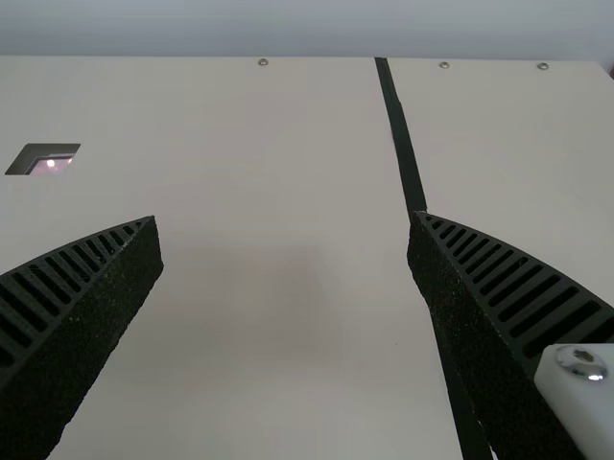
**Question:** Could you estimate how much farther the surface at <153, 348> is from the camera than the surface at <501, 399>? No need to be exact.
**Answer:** 203 mm, approximately.

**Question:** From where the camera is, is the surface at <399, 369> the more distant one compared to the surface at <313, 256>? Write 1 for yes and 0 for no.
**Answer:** 0

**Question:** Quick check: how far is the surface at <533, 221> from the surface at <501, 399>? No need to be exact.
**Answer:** I'd say 332 mm.

